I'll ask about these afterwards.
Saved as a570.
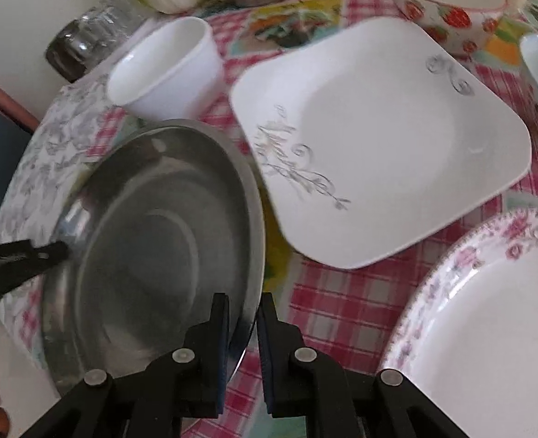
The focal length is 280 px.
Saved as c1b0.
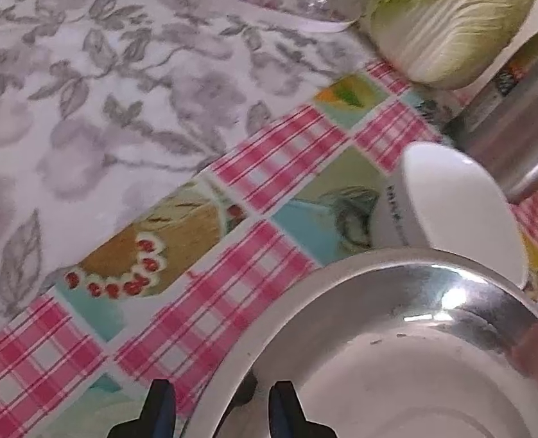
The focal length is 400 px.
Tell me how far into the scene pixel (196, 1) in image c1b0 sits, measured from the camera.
~14.5 inches
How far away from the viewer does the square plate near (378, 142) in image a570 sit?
~6.6 inches
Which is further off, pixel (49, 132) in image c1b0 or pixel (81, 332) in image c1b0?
pixel (49, 132) in image c1b0
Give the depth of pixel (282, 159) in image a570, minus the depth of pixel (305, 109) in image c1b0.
-5.7 inches
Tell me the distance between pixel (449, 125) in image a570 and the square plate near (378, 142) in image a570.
~2.1 inches
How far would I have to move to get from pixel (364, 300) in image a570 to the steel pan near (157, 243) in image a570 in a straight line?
~5.5 inches
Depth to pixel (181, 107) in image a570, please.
~8.5 inches
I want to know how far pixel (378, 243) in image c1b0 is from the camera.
~9.9 inches
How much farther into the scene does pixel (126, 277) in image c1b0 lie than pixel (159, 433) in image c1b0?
~4.2 inches
